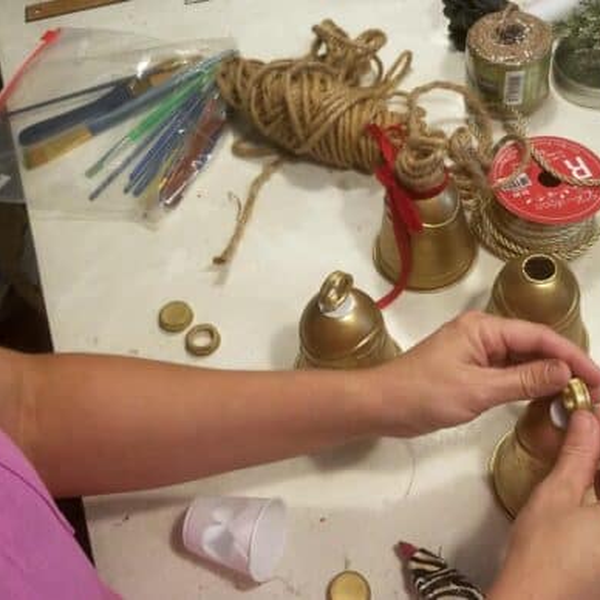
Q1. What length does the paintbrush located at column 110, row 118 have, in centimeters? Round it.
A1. Approximately 16 cm.

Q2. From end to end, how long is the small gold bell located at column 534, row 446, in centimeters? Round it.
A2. Approximately 7 cm.

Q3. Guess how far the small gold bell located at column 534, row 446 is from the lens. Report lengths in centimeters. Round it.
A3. Approximately 60 cm.

